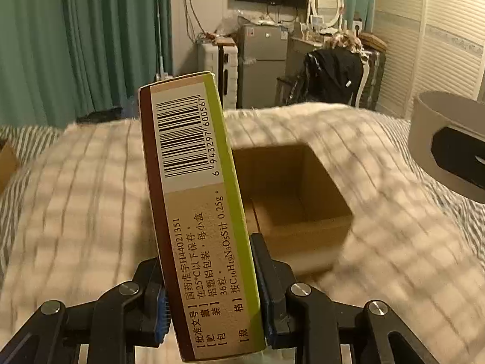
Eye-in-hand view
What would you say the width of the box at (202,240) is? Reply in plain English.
2.9 cm
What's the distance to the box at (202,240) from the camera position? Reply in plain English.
Roughly 8.1 cm from the viewpoint.
